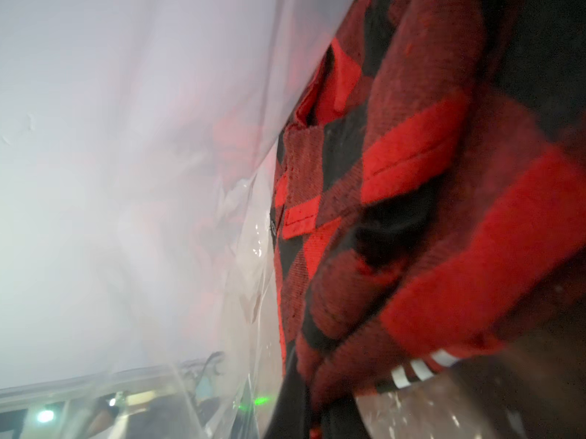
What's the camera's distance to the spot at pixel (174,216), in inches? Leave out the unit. 20.8
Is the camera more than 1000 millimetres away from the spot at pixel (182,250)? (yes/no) no
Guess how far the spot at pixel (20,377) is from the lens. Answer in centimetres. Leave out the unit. 53.8
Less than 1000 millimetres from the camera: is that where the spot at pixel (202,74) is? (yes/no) yes
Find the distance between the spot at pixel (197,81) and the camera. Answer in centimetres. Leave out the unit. 44.7
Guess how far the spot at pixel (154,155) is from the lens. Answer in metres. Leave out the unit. 0.471
